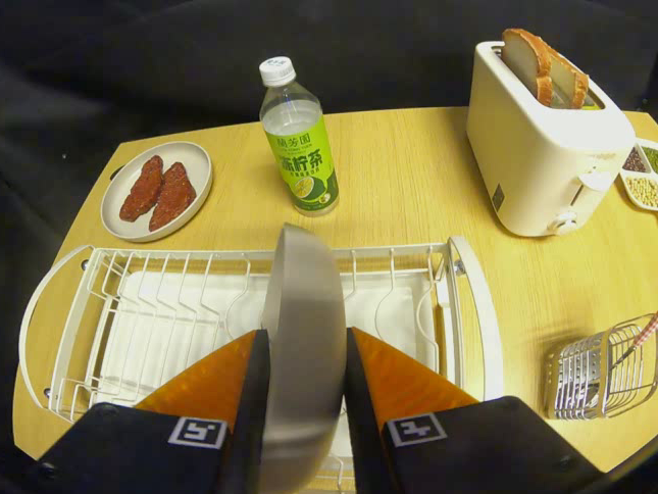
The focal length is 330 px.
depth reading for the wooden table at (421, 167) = 42.6 cm
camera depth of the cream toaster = 22.7 cm
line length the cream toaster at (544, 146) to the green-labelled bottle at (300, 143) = 22.3 cm
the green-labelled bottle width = 5.7 cm
